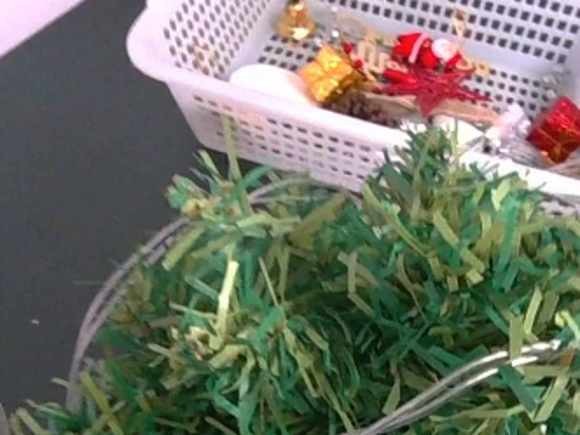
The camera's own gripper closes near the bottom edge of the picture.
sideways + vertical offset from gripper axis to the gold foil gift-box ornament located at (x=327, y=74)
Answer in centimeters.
right 1.6 cm, down 7.1 cm
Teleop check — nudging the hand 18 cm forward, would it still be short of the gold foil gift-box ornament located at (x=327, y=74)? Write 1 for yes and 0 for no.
1
